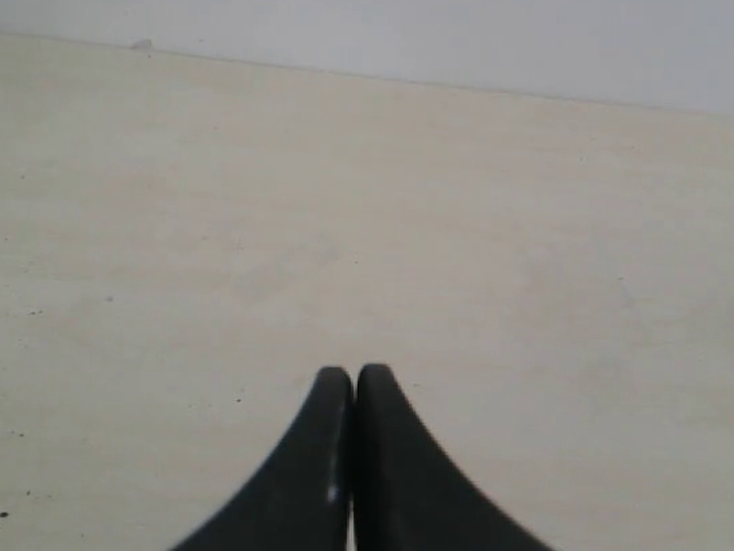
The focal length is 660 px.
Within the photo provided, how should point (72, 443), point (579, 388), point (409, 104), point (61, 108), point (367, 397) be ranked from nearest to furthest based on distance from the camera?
point (367, 397)
point (72, 443)
point (579, 388)
point (61, 108)
point (409, 104)

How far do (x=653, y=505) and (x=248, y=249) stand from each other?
25.7cm

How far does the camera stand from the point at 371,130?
0.55 m

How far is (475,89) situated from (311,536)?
2.035 ft

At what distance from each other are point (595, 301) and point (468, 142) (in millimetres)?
201

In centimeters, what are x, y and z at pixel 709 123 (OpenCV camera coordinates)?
(32.5, -14.5, 63.3)

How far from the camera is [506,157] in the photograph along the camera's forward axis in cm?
54.2

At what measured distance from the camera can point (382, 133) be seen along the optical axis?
21.80 inches

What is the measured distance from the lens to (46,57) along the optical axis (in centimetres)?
60.2

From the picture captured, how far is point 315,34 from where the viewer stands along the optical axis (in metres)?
0.62

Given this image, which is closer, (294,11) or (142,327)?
(142,327)

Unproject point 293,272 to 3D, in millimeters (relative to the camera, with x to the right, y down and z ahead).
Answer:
(-45, -2, 402)

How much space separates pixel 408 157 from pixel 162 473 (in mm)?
318

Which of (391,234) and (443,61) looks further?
(443,61)

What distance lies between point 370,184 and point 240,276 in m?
0.14

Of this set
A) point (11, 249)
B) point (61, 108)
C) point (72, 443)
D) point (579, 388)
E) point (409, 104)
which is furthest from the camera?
point (409, 104)

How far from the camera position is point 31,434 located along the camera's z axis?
299 millimetres

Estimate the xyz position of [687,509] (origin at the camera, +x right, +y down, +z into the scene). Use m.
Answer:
(0.141, 0.103, 0.304)

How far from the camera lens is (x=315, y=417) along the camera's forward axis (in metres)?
0.10

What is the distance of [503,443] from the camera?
321 mm

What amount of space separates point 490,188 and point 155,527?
33.2cm

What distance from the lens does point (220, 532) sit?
70mm
